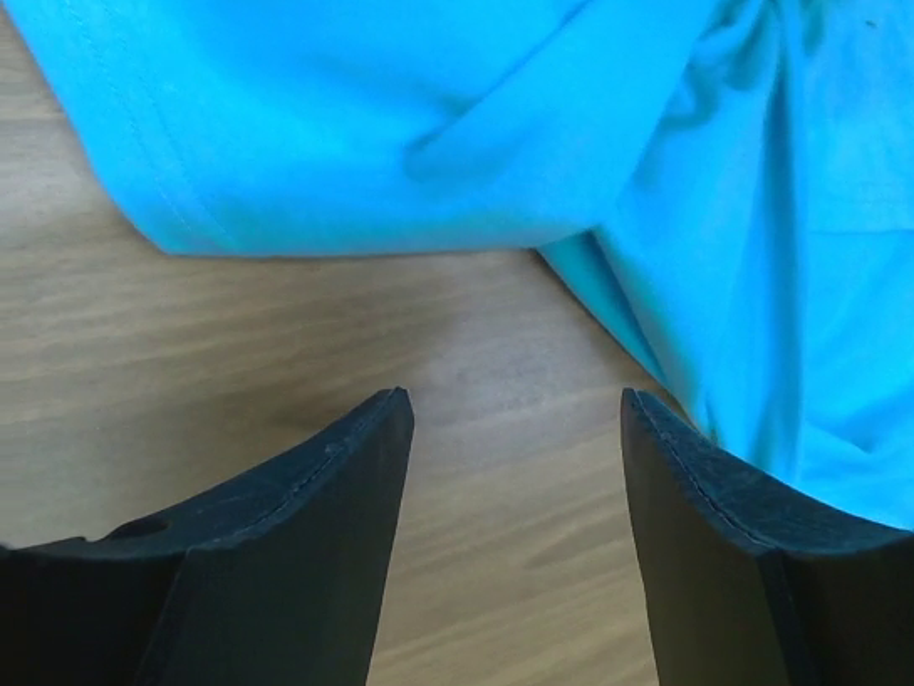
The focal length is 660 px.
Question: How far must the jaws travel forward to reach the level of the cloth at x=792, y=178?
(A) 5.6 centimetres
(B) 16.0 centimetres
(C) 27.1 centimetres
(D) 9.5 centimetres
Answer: (D) 9.5 centimetres

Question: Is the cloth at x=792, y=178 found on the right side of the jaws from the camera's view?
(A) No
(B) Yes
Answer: (B) Yes

